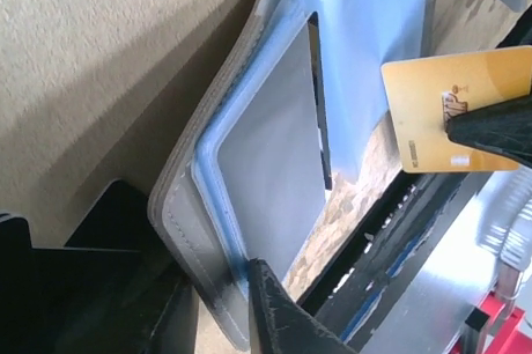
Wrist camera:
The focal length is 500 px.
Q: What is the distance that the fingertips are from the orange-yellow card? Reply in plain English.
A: It measures 0.119 metres.
